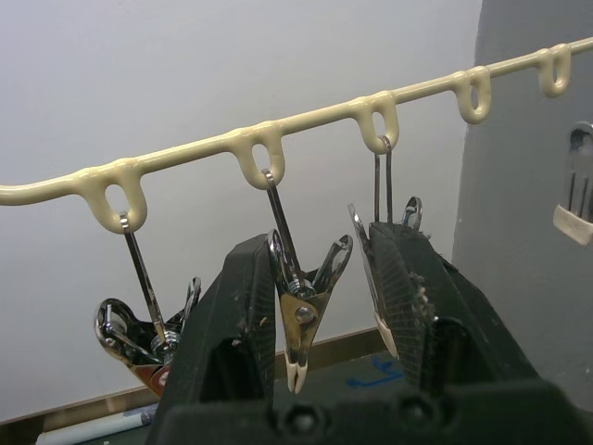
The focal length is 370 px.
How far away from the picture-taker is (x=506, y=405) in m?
0.05

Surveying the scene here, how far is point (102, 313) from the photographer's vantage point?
0.11m

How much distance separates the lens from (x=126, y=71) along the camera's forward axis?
659 millimetres

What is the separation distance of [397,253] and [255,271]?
0.105ft

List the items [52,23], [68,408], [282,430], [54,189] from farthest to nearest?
[68,408] → [52,23] → [54,189] → [282,430]

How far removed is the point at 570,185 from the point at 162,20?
2.205ft

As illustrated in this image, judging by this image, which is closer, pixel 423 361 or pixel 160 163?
pixel 423 361

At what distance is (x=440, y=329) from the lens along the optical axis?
2.58 inches

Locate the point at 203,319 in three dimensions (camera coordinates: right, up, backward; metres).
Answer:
(-0.018, -0.019, -0.071)

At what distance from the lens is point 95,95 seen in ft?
2.18

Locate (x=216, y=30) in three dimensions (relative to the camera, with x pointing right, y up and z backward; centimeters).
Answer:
(-15.0, 34.5, -66.6)

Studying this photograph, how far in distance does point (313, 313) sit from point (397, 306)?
0.05 m

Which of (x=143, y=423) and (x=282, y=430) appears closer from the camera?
(x=282, y=430)

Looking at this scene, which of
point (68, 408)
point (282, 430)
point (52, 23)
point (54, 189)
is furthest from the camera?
point (68, 408)

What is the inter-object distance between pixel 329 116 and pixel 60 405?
1141 millimetres

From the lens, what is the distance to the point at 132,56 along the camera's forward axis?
65.1 cm

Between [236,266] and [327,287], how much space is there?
4.4 centimetres

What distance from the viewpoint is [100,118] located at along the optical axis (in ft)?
2.23

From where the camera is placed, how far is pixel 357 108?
11.9cm

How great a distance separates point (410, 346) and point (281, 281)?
0.05 m

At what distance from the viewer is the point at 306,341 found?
0.428ft

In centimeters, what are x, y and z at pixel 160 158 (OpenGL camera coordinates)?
(-4.0, 1.8, -10.6)

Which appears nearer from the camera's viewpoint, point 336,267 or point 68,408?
point 336,267
